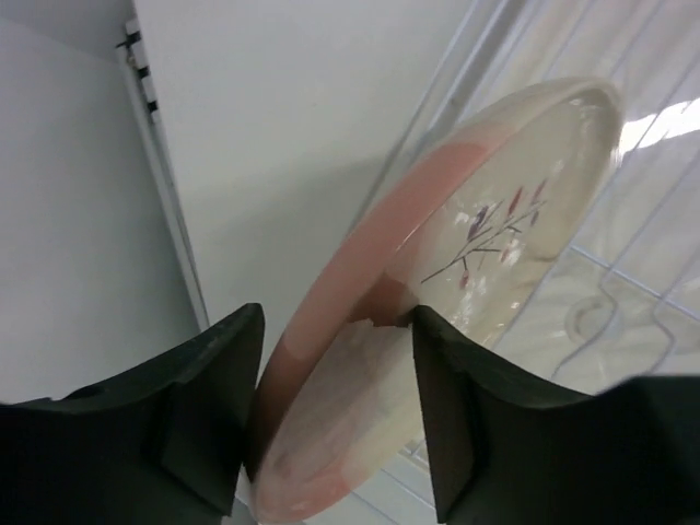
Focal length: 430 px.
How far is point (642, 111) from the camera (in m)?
0.245
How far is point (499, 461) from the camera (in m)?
0.061
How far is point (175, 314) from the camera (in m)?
0.437
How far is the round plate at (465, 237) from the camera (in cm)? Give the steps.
True size ≈ 15.4 cm
Edge pixels: (252, 488), (598, 81)
Apparent size = √((598 − 252)² + (488 − 81)²) = 534 px
Depth = focal length × true size ÷ apparent size = 430 × 15.4 ÷ 534 = 12.4 cm
